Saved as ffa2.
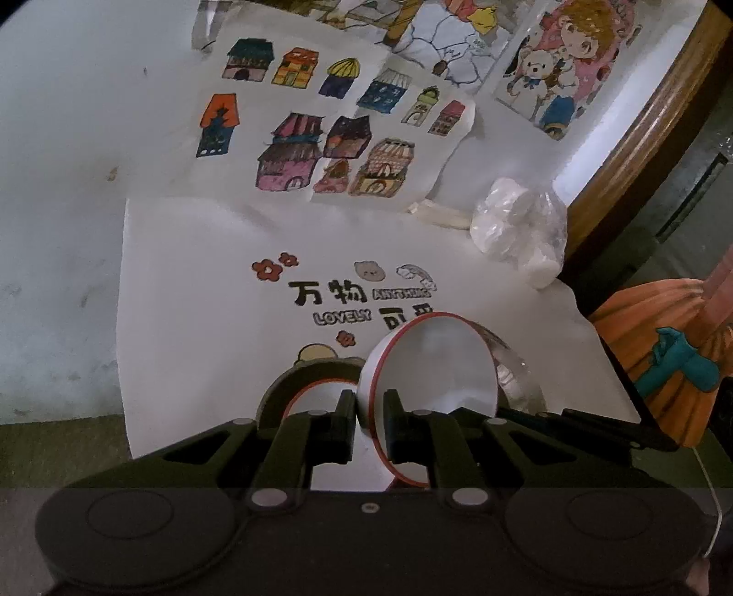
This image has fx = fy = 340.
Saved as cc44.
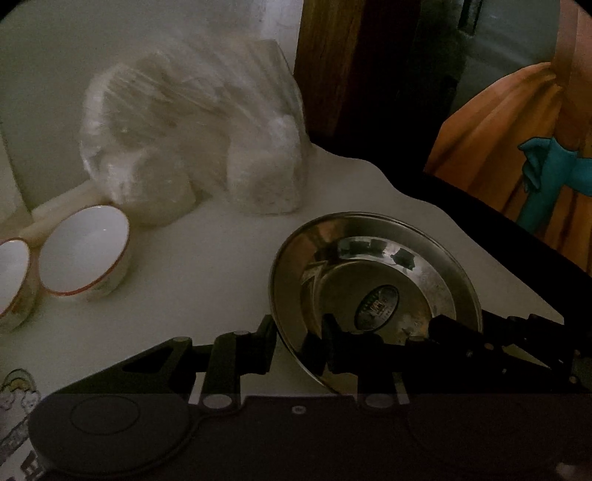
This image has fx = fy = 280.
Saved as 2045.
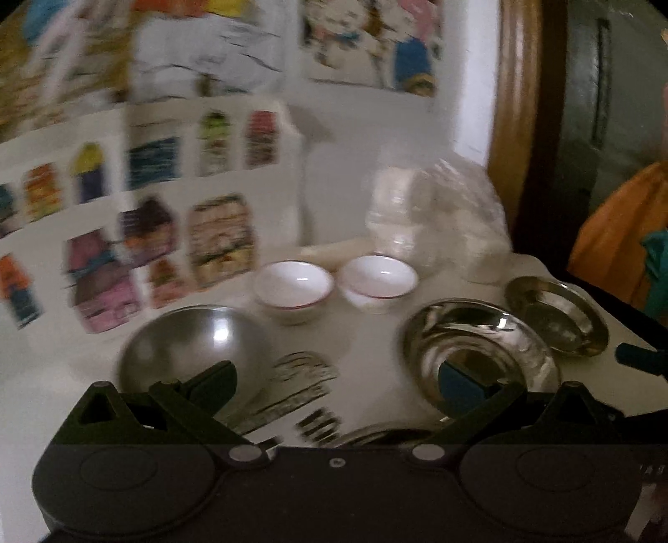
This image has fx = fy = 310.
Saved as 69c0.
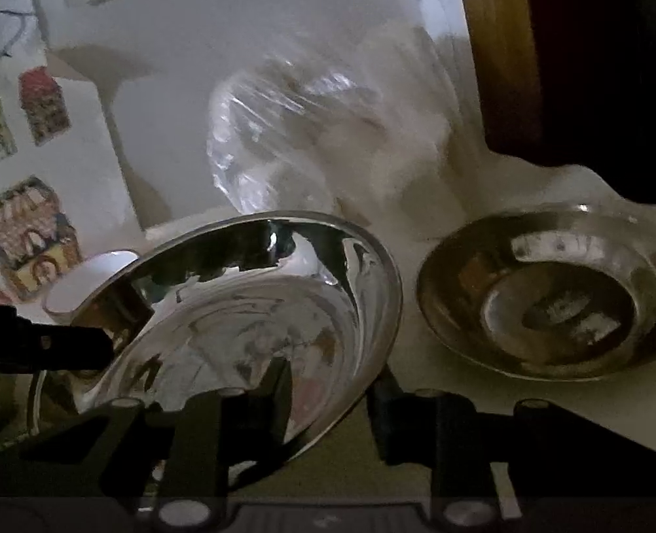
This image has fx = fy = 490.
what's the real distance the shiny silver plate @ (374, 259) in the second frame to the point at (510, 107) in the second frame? Approximately 43.4 cm.
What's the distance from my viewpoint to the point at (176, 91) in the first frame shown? Approximately 24.4 cm.
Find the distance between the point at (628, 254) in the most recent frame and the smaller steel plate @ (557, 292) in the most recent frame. Approximately 5.1 cm.
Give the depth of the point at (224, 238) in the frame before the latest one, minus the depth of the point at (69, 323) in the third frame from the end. 17.2 cm.
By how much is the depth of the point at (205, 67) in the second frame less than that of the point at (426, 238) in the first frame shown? 36.3 cm.
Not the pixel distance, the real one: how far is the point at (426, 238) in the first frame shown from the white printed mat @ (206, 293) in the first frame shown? Approximately 34.4 cm.
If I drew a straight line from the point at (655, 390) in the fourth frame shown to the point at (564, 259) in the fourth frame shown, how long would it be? Approximately 11.1 cm.
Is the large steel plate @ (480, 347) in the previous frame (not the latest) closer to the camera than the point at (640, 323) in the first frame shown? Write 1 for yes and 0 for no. 1
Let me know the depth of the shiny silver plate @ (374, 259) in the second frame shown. Approximately 21.6 cm.
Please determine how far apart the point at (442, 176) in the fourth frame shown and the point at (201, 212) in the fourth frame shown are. Approximately 23.0 cm.
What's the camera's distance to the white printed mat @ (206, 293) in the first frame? Approximately 28.6 cm.
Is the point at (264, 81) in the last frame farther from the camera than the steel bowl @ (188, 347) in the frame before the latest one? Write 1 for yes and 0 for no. 1
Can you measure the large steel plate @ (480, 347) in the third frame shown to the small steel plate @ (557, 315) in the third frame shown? Approximately 16.1 cm.
